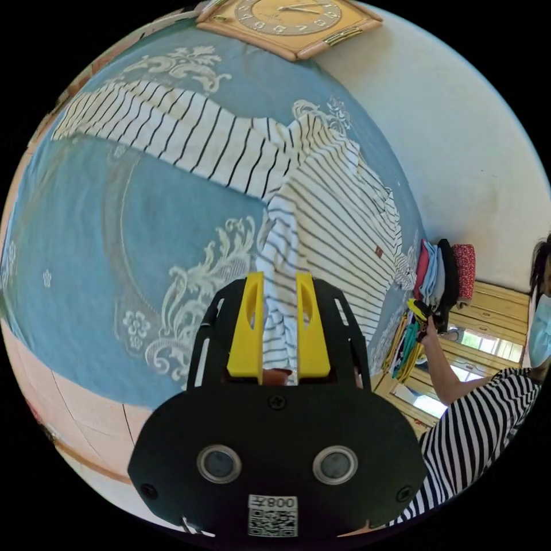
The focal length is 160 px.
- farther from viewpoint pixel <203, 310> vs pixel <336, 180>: pixel <336, 180>
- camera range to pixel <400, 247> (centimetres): 60.8
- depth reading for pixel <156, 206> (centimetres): 18.5
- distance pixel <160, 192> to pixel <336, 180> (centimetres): 37.8
